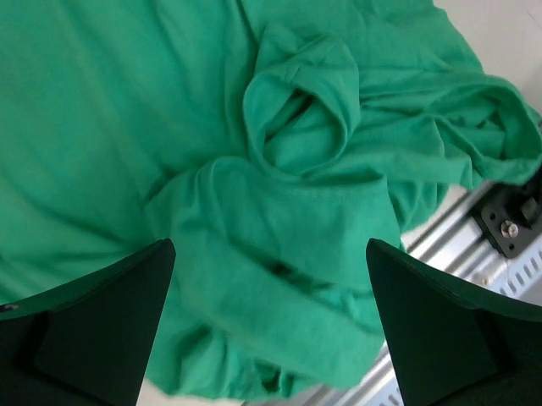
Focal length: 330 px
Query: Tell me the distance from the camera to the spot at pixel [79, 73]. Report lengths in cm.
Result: By my estimate, the spot at pixel [79, 73] is 20.0 centimeters from the camera.
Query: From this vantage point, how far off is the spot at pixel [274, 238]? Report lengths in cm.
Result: From the lens, the spot at pixel [274, 238] is about 23.0 centimeters away.
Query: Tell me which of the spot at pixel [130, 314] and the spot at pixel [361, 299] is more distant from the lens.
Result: Between the spot at pixel [130, 314] and the spot at pixel [361, 299], the object deeper in the scene is the spot at pixel [361, 299].
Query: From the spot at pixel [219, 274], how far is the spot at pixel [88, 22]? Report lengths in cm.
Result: Straight-line distance, the spot at pixel [219, 274] to the spot at pixel [88, 22]: 17.1 centimeters.
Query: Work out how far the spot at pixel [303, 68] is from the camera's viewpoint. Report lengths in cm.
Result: The estimated depth of the spot at pixel [303, 68] from the camera is 19.8 centimeters.
